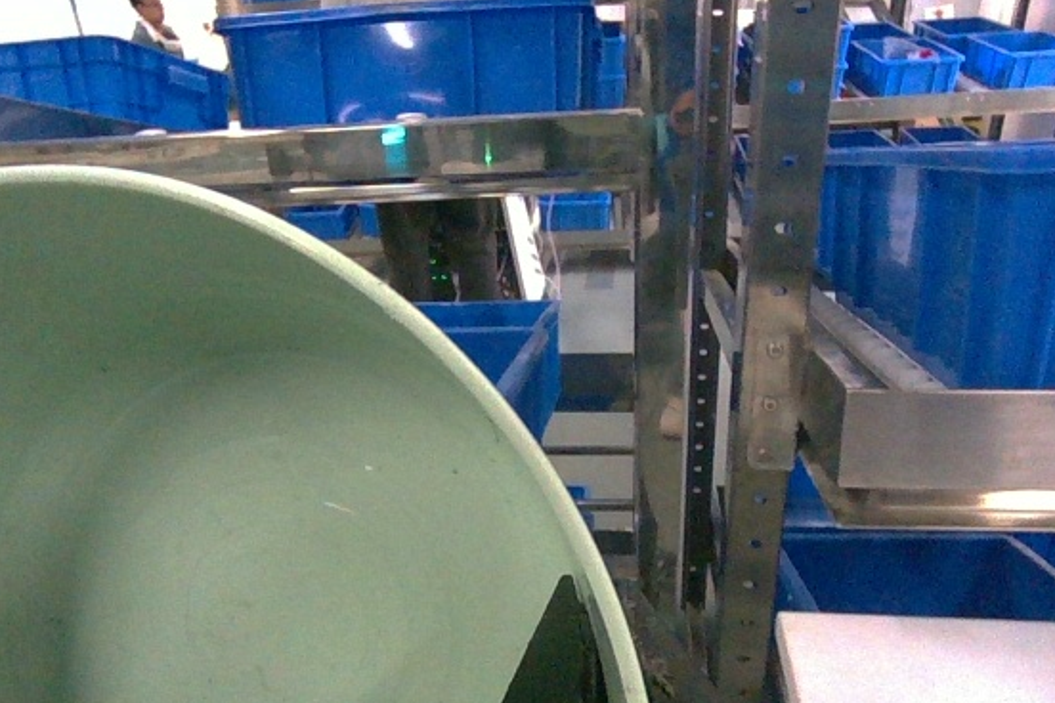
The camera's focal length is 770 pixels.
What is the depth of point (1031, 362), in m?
0.506
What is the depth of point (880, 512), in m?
0.581
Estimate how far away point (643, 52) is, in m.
0.565
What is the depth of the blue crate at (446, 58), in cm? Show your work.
True size ≈ 45.3 cm
Opposite edges: (236, 70), (599, 50)
Size in the image = sqrt((599 - 236)^2 + (70 - 50)^2) = 364 px
Depth = focal length * true size / size in the image = 770 * 45.3 / 364 = 95.8 cm
